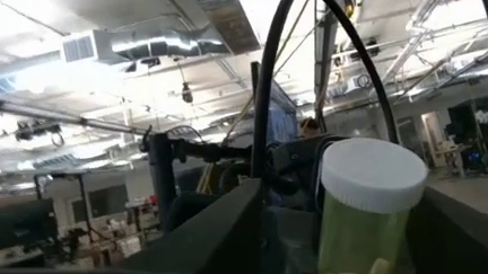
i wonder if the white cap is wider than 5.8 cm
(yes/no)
No
